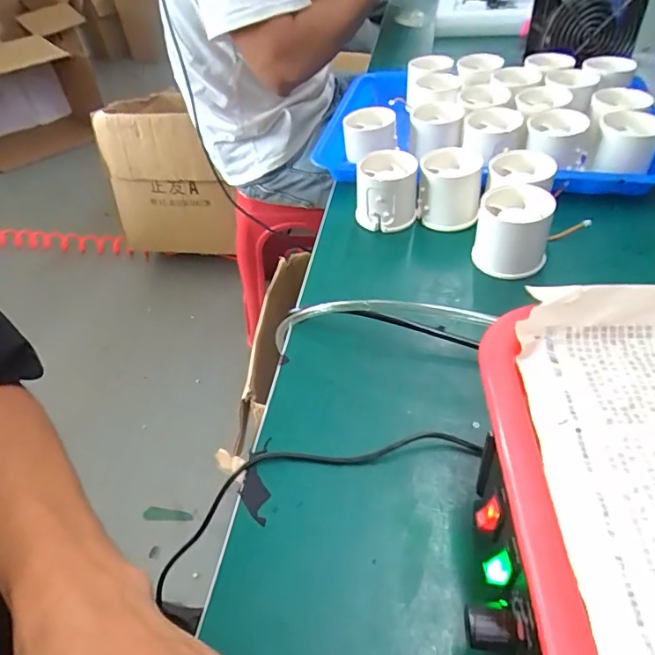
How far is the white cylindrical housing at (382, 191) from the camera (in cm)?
44.3
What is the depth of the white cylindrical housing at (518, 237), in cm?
38.6
